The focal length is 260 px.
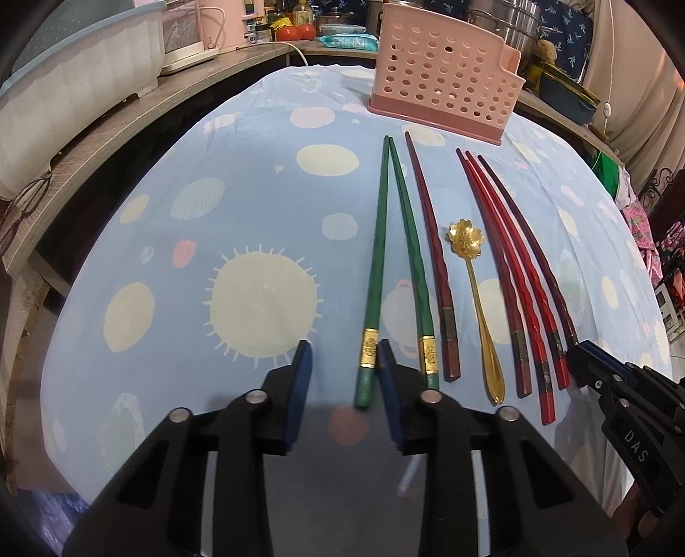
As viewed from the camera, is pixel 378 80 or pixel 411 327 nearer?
pixel 411 327

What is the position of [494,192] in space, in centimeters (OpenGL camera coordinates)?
(13.7, 7.8, -20.1)

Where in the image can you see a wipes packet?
[349,41]

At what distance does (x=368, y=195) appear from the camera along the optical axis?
0.612 feet

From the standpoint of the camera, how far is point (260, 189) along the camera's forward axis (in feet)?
0.601

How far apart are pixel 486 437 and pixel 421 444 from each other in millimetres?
22

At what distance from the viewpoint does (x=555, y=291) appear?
5.97 inches

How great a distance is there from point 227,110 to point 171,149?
0.308 ft

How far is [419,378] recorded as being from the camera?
92 mm

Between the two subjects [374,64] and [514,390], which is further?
[374,64]

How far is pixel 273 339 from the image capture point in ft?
0.416

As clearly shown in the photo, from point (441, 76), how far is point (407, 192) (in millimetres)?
174

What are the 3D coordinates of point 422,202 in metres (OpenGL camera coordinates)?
(0.060, 0.057, -0.186)

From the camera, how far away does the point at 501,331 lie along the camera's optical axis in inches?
5.33

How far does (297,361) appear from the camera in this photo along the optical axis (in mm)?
101

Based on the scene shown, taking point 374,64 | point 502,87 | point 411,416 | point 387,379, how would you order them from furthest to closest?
point 374,64, point 502,87, point 387,379, point 411,416

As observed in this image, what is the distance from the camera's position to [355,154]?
21.5cm

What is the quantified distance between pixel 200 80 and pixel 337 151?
0.285 m
